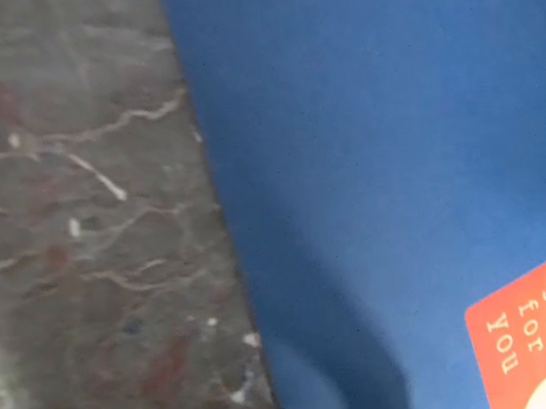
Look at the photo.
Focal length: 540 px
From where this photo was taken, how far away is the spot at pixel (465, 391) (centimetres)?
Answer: 10.4
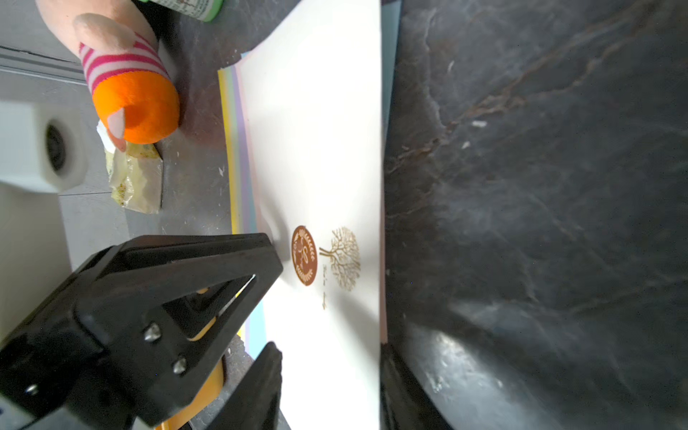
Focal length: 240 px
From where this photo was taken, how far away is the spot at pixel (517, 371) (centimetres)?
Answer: 8.5
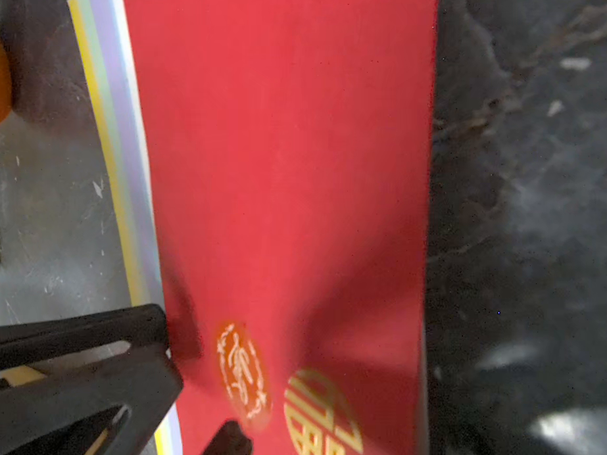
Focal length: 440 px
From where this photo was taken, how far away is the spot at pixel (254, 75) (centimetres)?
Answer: 11.0
